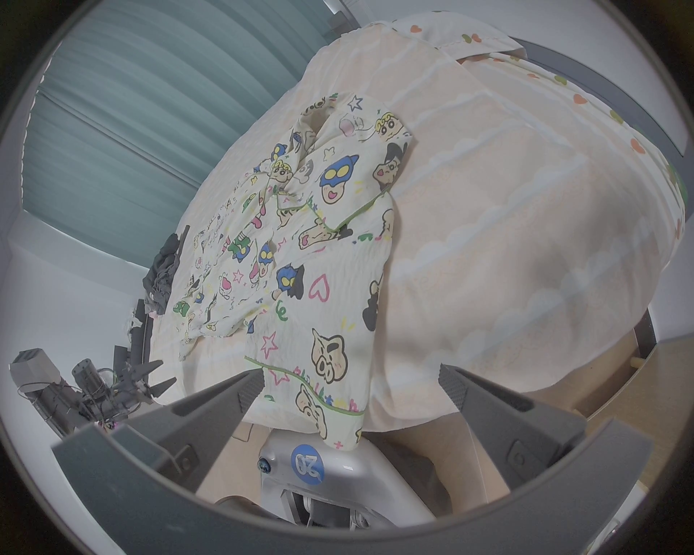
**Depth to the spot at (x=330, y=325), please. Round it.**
It's 6 in away.

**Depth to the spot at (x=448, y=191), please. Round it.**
It's 5 in away.

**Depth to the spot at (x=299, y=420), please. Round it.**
It's 6 in away.

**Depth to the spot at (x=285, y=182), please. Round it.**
It's 10 in away.

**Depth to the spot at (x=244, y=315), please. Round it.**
It's 9 in away.

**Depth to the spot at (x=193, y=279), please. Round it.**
It's 16 in away.

